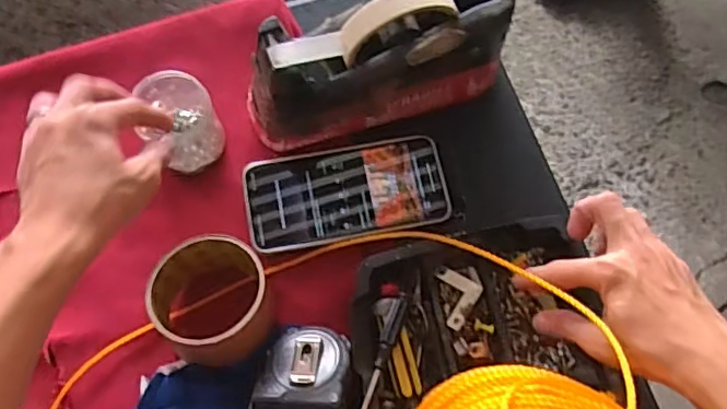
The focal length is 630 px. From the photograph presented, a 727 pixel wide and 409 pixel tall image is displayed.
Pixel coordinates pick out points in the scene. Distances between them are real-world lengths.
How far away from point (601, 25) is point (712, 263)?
57.7cm

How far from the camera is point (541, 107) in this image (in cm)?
138.6

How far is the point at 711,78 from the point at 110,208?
1462 mm

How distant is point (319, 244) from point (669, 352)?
25.1cm

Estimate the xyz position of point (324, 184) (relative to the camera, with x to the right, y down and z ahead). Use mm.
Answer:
(-32, -17, 510)

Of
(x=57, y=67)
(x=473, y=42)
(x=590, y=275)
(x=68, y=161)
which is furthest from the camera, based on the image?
(x=57, y=67)

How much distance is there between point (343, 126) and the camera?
513 mm

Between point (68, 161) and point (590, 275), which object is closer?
point (68, 161)

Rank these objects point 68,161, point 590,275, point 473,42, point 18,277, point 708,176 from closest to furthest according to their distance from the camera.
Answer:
1. point 18,277
2. point 68,161
3. point 590,275
4. point 473,42
5. point 708,176

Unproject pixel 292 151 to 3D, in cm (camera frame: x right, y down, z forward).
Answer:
(-6.0, -4.5, 52.4)

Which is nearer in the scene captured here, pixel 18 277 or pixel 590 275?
pixel 18 277

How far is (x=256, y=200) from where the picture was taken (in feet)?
1.650

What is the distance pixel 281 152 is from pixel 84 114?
0.184 m

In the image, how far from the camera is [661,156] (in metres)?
1.371

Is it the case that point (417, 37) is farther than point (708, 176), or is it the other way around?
point (708, 176)

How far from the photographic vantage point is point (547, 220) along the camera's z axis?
18.63 inches

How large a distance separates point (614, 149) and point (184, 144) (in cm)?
110.8

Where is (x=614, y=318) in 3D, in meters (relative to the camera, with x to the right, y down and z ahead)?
(0.153, 0.070, 0.389)

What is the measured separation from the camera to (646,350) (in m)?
0.375

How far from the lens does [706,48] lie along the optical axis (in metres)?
1.503

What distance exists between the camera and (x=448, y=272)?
0.479 m

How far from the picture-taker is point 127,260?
503 mm

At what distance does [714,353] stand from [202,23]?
461mm
